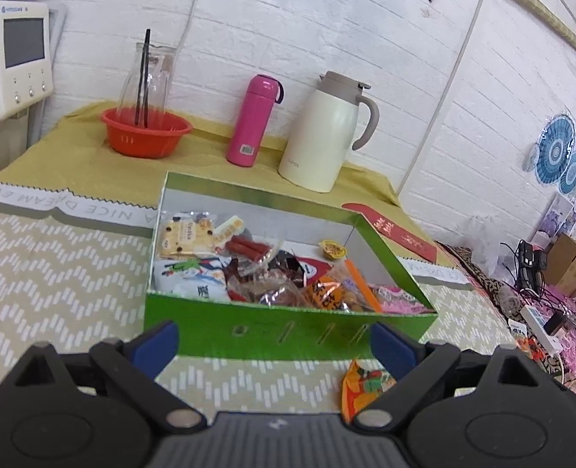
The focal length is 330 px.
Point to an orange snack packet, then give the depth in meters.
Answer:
(364,384), 0.266 meters

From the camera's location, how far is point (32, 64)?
0.419 meters

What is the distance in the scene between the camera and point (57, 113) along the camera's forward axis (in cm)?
57.5

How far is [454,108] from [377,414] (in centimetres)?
94.5

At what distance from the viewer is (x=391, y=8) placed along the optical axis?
2.022ft

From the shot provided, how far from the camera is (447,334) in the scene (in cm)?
40.3

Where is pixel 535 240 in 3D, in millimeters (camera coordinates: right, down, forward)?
(1161, 18, 1198)

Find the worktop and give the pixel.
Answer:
(9, 269)

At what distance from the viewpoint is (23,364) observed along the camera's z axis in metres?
0.063

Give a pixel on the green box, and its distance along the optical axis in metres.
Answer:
[201, 330], 0.228 metres

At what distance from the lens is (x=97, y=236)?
0.323 metres

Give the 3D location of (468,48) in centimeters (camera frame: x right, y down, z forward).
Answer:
(50.0, -51.8, 69.1)

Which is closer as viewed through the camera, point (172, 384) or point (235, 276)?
point (172, 384)

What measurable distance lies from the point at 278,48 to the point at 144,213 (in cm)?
47.9

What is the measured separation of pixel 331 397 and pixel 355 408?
0.025 meters

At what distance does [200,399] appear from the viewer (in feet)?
0.703

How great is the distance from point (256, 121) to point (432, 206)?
630 mm

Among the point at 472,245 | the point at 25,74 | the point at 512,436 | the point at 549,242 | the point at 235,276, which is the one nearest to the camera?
the point at 512,436

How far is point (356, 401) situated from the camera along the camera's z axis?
251mm

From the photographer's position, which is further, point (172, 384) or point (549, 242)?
point (549, 242)
